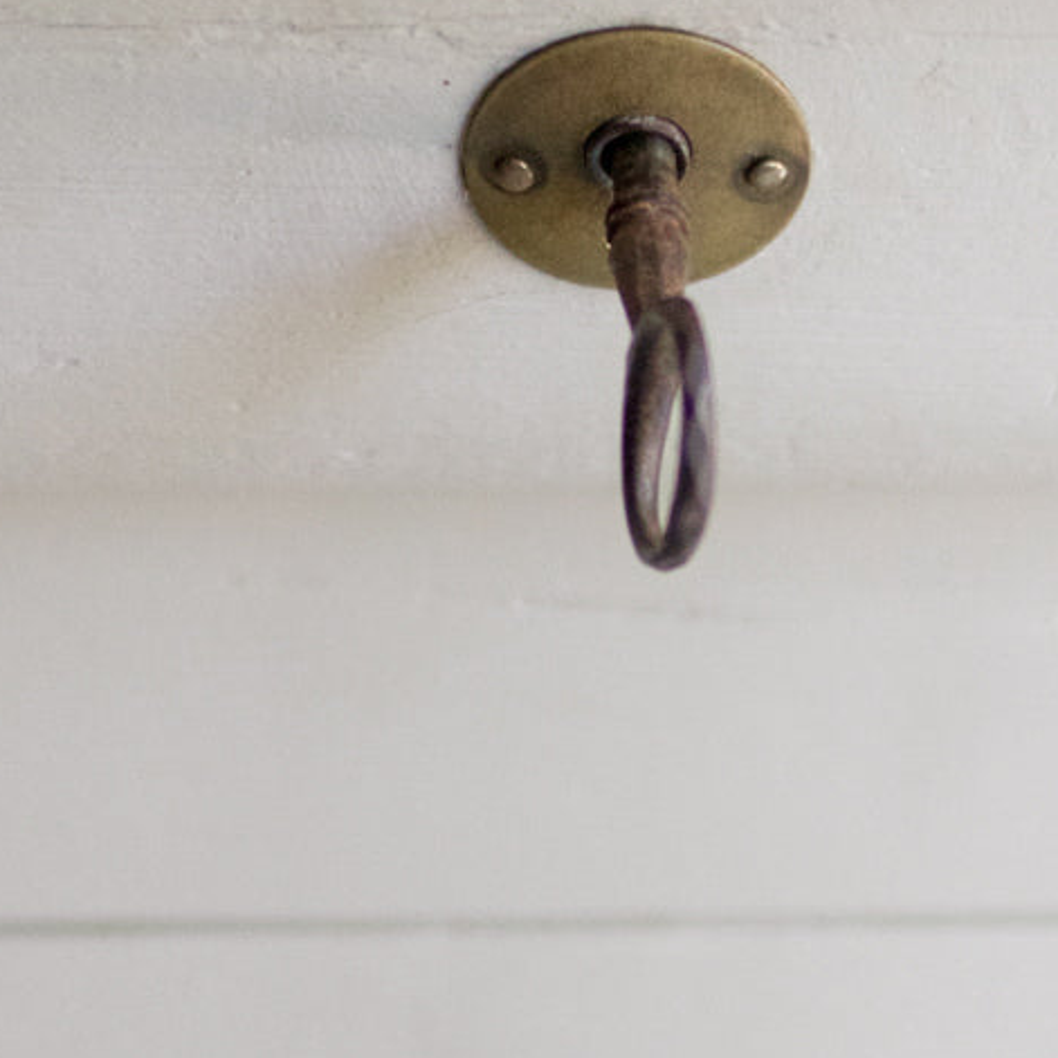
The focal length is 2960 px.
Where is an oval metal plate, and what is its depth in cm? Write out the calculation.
Position in the image: (630, 88)
Endpoints: (459, 153), (807, 138)
Span in pixels = sqrt((807 - 459)^2 + (153 - 138)^2) = 348 px
Physical span ≈ 3.8 cm
Distance from the camera = focal length * physical span / span in pixels = 2960 * 3.8 / 348 = 32.3 cm
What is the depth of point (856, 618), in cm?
38.0
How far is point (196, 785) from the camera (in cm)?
38.7
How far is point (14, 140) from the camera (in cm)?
32.7
